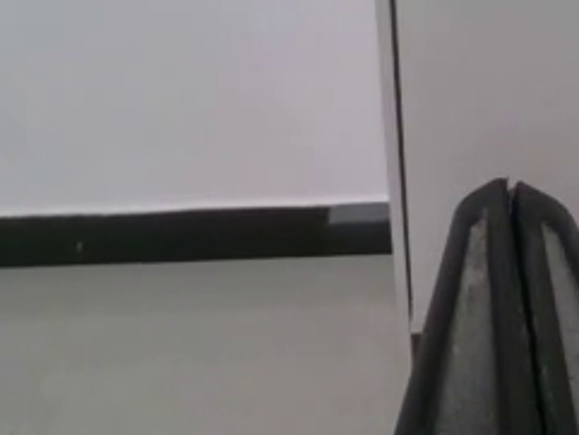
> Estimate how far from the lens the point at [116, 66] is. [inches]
Somewhere near 36.0 in.
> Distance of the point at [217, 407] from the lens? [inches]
33.9 in or so.
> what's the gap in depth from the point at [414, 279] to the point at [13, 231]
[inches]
14.9 in.
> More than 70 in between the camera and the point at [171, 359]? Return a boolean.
false
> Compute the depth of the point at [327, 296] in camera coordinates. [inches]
That's 37.4 in.
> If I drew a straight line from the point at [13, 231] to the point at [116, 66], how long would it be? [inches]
Around 10.6 in.
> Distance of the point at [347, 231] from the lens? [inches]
Depth: 39.0 in.
